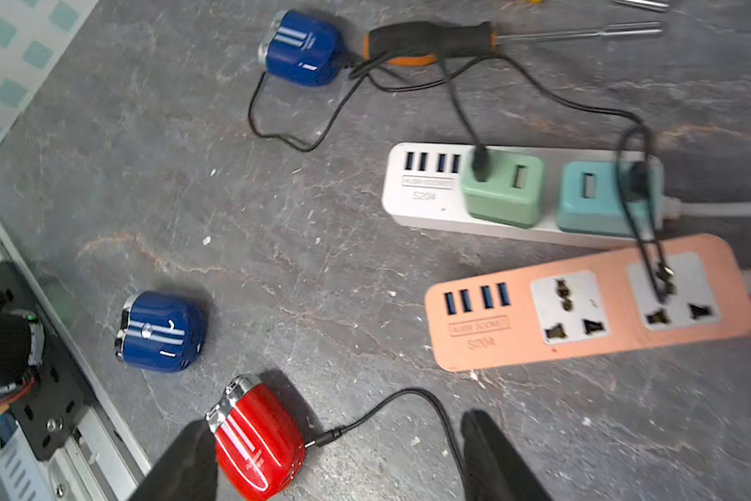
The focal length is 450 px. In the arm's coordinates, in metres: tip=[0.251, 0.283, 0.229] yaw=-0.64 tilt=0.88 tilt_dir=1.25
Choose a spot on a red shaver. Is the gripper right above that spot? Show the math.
Red shaver: pixel (256, 453)
Spot straight below the gripper: (458, 409)
Error right in the image ≈ -0.127 m
Error up in the image ≈ -0.027 m
Image right, in the arm's axes = (cos(yaw), sin(yaw)) = (cos(-0.64), sin(-0.64)) = (0.802, -0.597)
Image up, in the arm's axes = (-sin(yaw), cos(yaw)) = (0.597, 0.802)
Move = error right × image right + error up × image up = -0.127 × (0.802, -0.597) + (-0.027) × (0.597, 0.802) = (-0.118, 0.054) m
Target = tip + move = (0.251, 0.283) + (-0.118, 0.054) = (0.133, 0.337) m
Distance to move = √((-0.118)² + 0.054²) = 0.130 m
Lined up (within 0.02 m)? 0.130 ≥ 0.02, so no
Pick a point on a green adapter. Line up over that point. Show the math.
Green adapter: pixel (501, 188)
Spot straight below the gripper: (458, 409)
Error right in the image ≈ 0.041 m
Error up in the image ≈ 0.103 m
Image right, in the arm's axes = (cos(yaw), sin(yaw)) = (cos(-0.64), sin(-0.64)) = (0.802, -0.597)
Image up, in the arm's axes = (-sin(yaw), cos(yaw)) = (0.597, 0.802)
Move = error right × image right + error up × image up = 0.041 × (0.802, -0.597) + 0.103 × (0.597, 0.802) = (0.094, 0.058) m
Target = tip + move = (0.251, 0.283) + (0.094, 0.058) = (0.345, 0.341) m
Distance to move = √(0.094² + 0.058²) = 0.110 m
Lined up before the move (within 0.02 m)? 0.110 ≥ 0.02, so no
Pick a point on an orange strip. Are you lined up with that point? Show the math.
Orange strip: pixel (590, 299)
Spot straight below the gripper: (458, 409)
Error right in the image ≈ 0.080 m
Error up in the image ≈ 0.055 m
Image right, in the arm's axes = (cos(yaw), sin(yaw)) = (cos(-0.64), sin(-0.64)) = (0.802, -0.597)
Image up, in the arm's axes = (-sin(yaw), cos(yaw)) = (0.597, 0.802)
Move = error right × image right + error up × image up = 0.080 × (0.802, -0.597) + 0.055 × (0.597, 0.802) = (0.097, -0.004) m
Target = tip + move = (0.251, 0.283) + (0.097, -0.004) = (0.348, 0.279) m
Distance to move = √(0.097² + (-0.004)²) = 0.097 m
Lined up (within 0.02 m)? 0.097 ≥ 0.02, so no
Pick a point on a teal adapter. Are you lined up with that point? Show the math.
Teal adapter: pixel (598, 199)
Spot straight below the gripper: (458, 409)
Error right in the image ≈ 0.084 m
Error up in the image ≈ 0.092 m
Image right, in the arm's axes = (cos(yaw), sin(yaw)) = (cos(-0.64), sin(-0.64)) = (0.802, -0.597)
Image up, in the arm's axes = (-sin(yaw), cos(yaw)) = (0.597, 0.802)
Move = error right × image right + error up × image up = 0.084 × (0.802, -0.597) + 0.092 × (0.597, 0.802) = (0.122, 0.024) m
Target = tip + move = (0.251, 0.283) + (0.122, 0.024) = (0.373, 0.307) m
Distance to move = √(0.122² + 0.024²) = 0.124 m
Lined up (within 0.02 m)? 0.124 ≥ 0.02, so no
